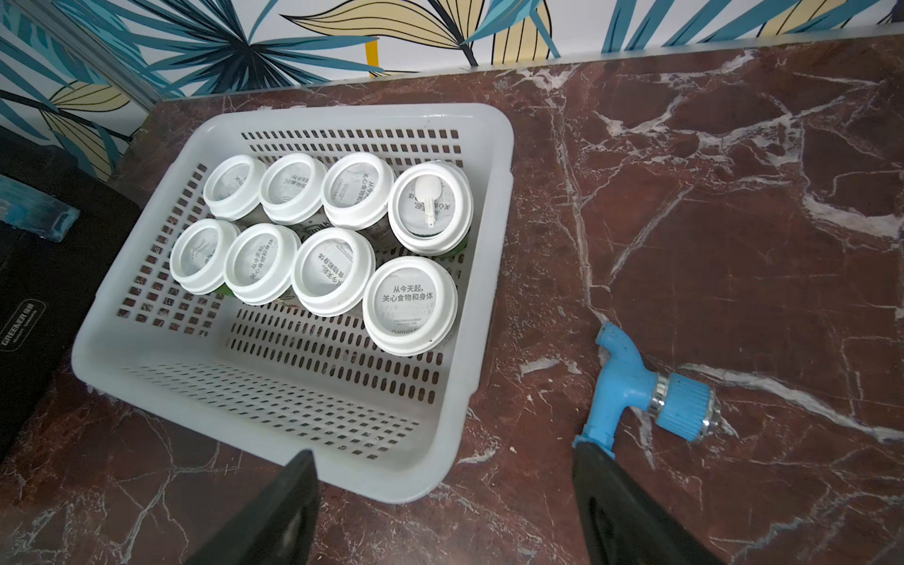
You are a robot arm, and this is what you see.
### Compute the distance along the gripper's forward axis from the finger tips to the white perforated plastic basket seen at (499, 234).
13.8 cm or so.

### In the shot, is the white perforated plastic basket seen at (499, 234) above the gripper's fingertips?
Yep.

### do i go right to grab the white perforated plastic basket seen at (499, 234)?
Yep

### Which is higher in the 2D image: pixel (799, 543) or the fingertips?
In the 2D image, the fingertips appear higher than pixel (799, 543).

